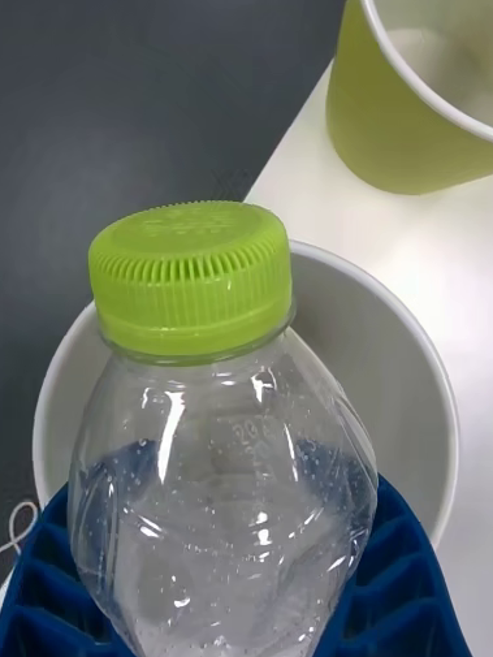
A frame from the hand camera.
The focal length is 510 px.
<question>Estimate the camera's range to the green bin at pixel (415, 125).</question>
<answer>27.9 cm</answer>
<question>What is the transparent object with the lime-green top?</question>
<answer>A plastic bottle</answer>
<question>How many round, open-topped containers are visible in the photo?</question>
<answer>There are two round, open-topped containers.</answer>
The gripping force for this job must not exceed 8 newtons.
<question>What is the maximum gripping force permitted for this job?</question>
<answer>8 newtons</answer>
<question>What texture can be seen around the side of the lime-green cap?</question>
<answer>The side of the cap has fine vertical ridges.</answer>
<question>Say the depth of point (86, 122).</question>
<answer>117.1 cm</answer>
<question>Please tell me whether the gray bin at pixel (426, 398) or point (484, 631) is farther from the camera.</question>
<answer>Point (484, 631)</answer>
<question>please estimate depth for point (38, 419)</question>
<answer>24.6 cm</answer>
